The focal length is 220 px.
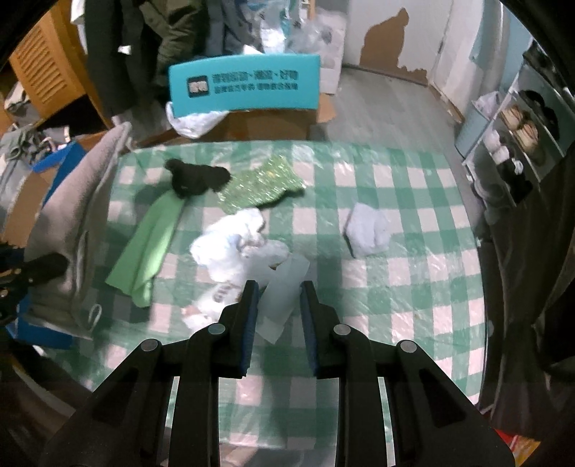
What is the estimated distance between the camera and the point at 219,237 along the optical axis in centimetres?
22.0

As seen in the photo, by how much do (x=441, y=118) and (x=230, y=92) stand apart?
127.0cm

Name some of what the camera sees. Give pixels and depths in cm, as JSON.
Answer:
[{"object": "flat light-green cloth", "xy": [151, 244], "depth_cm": 26.3}, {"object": "pale blue-white wad", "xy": [368, 230], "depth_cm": 22.7}, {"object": "green-and-white checked plastic cover", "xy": [413, 252], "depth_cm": 24.8}]

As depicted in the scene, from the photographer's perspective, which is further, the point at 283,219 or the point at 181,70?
the point at 181,70

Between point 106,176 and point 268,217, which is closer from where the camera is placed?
point 106,176

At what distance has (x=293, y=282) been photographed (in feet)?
0.381

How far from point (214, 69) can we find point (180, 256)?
394 mm

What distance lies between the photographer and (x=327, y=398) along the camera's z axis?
17.9cm

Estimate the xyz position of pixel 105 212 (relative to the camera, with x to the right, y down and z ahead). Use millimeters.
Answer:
(-148, -17, 148)

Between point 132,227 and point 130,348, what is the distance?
0.167 metres

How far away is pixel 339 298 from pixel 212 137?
0.501 m

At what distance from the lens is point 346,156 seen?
11.71 inches

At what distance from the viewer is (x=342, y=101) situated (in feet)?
3.143

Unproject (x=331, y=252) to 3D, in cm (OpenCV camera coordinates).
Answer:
(6.3, 2.3, 26.1)

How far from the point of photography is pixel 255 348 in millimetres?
214

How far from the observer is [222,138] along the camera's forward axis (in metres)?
0.539

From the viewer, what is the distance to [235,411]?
17.1cm

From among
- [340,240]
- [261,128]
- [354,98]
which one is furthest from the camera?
[354,98]
